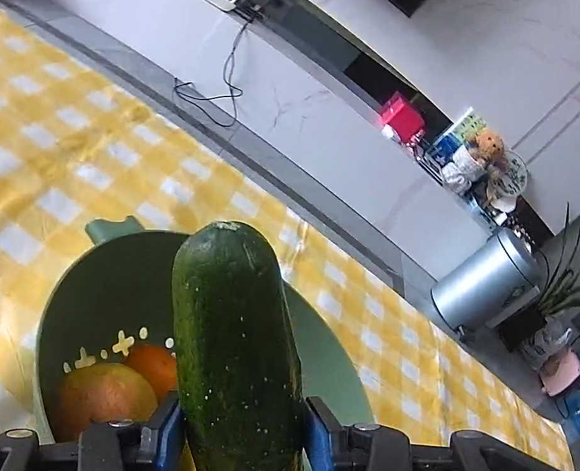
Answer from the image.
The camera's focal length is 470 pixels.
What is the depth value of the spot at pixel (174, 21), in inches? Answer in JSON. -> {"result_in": 59.4}
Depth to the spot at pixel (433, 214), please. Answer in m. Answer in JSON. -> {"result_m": 1.777}
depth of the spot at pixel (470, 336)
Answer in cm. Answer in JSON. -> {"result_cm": 170.4}
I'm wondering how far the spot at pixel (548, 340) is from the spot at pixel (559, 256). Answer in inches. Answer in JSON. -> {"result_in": 15.8}
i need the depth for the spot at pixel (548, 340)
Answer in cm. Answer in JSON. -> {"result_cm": 200.7}
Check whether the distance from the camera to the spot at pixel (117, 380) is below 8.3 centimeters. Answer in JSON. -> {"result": false}
